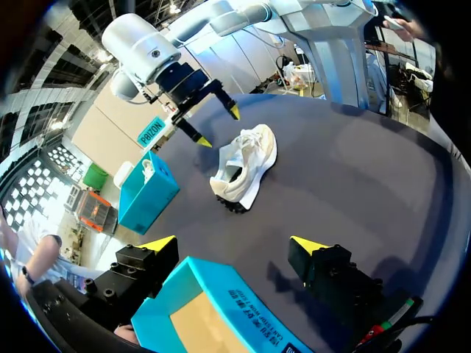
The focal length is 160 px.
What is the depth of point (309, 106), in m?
0.502
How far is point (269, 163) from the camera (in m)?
0.430
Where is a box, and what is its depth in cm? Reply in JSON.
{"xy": [143, 201], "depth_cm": 55.4}
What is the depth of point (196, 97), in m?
0.249
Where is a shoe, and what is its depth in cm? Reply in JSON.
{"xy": [249, 156], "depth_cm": 37.9}
